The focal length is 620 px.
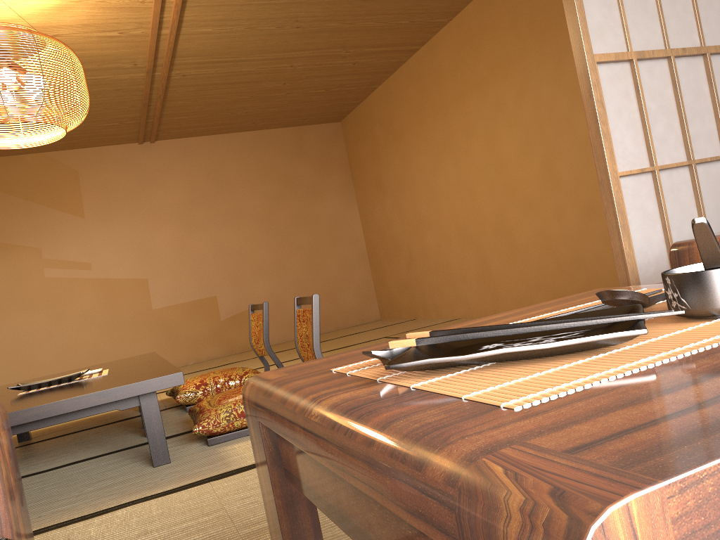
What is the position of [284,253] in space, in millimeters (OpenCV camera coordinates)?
(-890, -341, 7336)

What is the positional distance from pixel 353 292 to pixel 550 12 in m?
4.22

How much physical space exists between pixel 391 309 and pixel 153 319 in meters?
2.68

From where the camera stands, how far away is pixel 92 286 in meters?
6.57

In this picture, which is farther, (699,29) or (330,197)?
(330,197)

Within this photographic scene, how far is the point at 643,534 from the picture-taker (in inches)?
7.6

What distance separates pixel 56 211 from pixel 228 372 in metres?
3.74

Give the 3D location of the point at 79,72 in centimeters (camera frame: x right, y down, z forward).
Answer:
(-149, -112, 333)

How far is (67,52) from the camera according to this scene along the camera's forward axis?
3.45 meters

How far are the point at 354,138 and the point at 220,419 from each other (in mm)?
5305

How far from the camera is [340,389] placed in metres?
0.49

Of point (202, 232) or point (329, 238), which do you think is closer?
point (202, 232)

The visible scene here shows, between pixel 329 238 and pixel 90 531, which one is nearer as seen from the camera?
pixel 90 531

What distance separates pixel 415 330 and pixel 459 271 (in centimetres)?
70

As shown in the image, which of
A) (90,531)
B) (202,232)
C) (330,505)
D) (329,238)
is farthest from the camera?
(329,238)

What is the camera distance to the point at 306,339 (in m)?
3.10

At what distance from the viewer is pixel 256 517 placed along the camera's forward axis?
1685mm

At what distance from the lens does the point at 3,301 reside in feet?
20.5

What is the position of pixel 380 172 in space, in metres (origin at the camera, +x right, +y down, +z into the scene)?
(0.23, -1.22, 6.92)

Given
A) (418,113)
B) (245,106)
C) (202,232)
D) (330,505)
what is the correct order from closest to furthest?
(330,505)
(418,113)
(245,106)
(202,232)

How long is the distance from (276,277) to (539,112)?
3.84 meters

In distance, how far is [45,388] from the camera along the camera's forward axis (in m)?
2.97

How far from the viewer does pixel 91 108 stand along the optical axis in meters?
5.48
